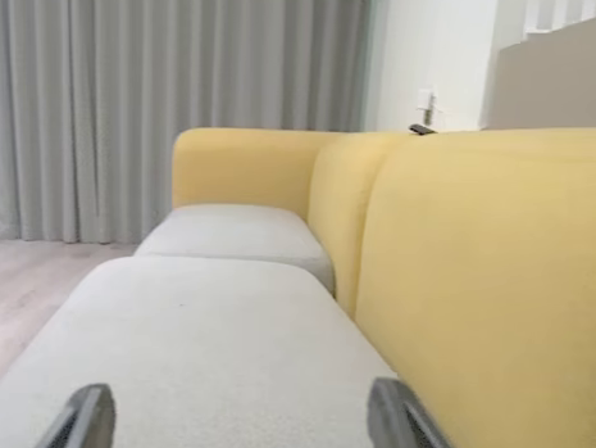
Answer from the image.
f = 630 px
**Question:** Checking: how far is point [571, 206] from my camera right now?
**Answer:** approximately 2.1 feet

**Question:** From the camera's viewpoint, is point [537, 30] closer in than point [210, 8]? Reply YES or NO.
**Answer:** YES

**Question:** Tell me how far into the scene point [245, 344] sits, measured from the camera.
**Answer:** approximately 2.9 feet

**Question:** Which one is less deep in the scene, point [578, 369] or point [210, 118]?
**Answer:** point [578, 369]

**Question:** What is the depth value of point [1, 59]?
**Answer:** approximately 11.4 feet

